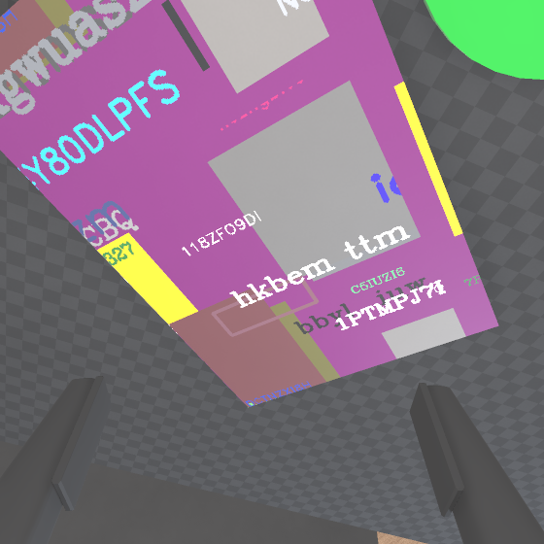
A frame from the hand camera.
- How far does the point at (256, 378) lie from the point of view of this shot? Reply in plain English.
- About 0.222 metres.
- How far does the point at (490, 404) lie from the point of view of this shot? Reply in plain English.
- About 0.249 metres.
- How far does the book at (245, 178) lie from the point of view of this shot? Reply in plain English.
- About 0.157 metres.
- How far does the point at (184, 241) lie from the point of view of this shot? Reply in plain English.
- About 0.175 metres.
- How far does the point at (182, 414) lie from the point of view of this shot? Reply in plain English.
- About 0.271 metres.
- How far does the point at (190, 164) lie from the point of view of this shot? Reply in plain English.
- About 0.155 metres.
